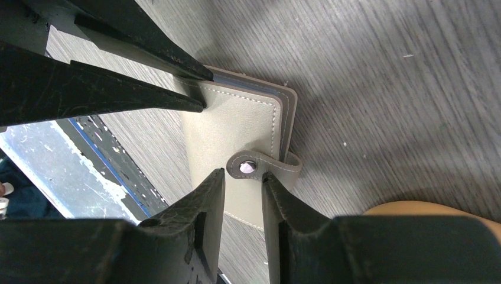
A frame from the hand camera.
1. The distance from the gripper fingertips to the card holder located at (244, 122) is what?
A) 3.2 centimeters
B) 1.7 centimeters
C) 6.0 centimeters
A) 3.2 centimeters
